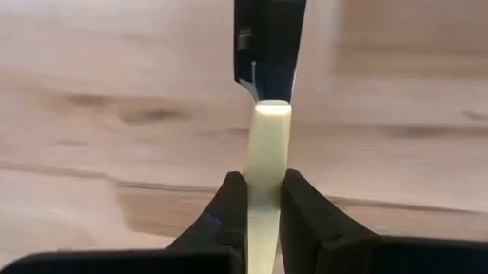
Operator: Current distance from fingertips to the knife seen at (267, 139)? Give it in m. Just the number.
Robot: 0.023
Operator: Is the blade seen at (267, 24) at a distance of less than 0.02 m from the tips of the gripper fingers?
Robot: no
